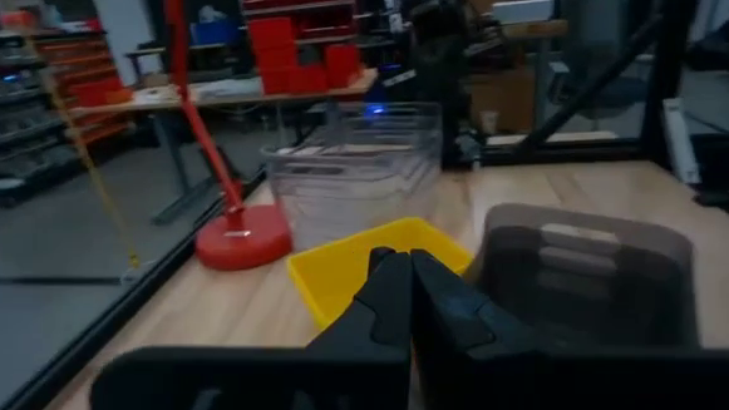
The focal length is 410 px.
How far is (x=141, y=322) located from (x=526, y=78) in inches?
104.38

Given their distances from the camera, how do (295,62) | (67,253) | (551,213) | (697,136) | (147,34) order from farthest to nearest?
(147,34)
(67,253)
(295,62)
(697,136)
(551,213)

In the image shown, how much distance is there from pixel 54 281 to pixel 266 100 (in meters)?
1.524

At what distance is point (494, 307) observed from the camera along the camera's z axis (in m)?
0.072

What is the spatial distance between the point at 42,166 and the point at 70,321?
7.881ft

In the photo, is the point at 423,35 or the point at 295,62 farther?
the point at 295,62

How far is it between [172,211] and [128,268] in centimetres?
63.3

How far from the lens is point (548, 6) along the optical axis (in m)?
2.099

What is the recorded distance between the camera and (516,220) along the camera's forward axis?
0.341m

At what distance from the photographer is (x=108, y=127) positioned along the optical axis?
396.7 cm

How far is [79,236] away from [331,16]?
259.3 centimetres

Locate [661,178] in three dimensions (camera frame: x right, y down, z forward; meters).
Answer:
(0.489, -0.043, 0.647)

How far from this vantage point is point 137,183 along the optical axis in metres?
3.488

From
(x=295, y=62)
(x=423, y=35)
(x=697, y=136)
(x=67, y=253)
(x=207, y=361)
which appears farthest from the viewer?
(x=67, y=253)

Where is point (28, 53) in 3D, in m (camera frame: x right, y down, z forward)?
(-2.876, -1.300, 3.524)

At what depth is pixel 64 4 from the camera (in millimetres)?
4108

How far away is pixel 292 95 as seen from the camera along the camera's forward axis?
2.240m

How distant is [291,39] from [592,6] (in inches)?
75.88

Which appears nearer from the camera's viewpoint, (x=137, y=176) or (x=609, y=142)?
(x=609, y=142)

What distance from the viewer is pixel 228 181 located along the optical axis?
569mm

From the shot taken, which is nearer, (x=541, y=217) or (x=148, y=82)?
(x=541, y=217)

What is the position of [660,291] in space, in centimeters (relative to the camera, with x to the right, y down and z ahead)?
(21.9, 6.4, 29.1)

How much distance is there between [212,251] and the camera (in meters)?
0.542
